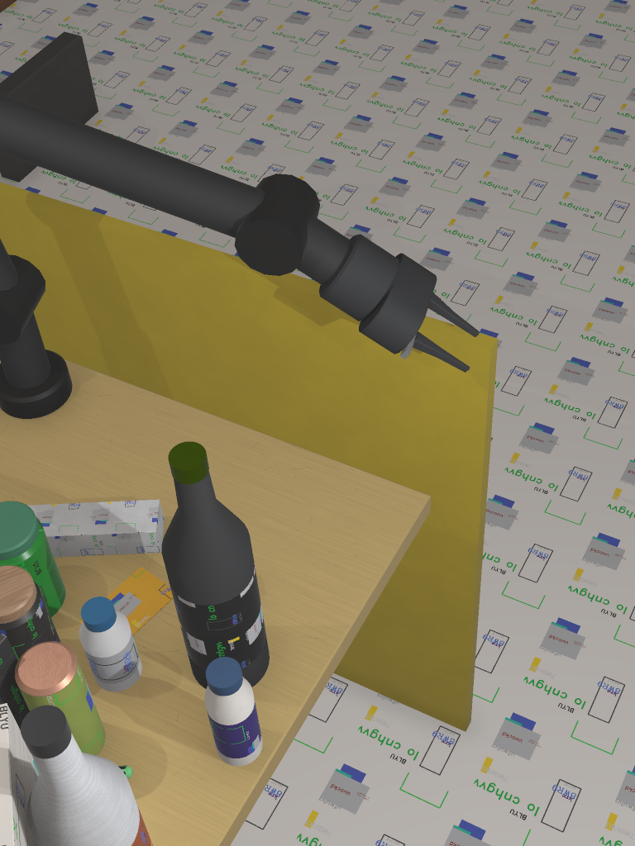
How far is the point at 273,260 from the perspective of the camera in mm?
1155

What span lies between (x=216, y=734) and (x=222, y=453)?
0.37m

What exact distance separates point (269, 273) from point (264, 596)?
1.056 ft

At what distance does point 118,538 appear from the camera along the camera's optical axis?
1.24 meters

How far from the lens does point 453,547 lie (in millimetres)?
1560

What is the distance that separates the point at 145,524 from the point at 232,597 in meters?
0.23

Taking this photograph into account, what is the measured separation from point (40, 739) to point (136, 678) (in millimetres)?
370

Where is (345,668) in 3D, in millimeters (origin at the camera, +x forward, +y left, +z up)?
(1943, -44, -395)

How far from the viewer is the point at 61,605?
1213mm

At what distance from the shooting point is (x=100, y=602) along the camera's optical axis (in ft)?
3.59

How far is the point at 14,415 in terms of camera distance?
4.579 feet

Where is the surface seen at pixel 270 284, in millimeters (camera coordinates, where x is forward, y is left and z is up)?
(1380, 53, 158)

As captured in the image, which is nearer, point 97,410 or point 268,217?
point 268,217

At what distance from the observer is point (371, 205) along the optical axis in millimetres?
2801

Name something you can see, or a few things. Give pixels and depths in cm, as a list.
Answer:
- bottle [212,572]: 100.2 cm

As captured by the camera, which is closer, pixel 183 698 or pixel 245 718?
pixel 245 718

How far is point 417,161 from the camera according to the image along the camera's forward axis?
114.38 inches

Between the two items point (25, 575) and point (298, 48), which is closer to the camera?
point (25, 575)
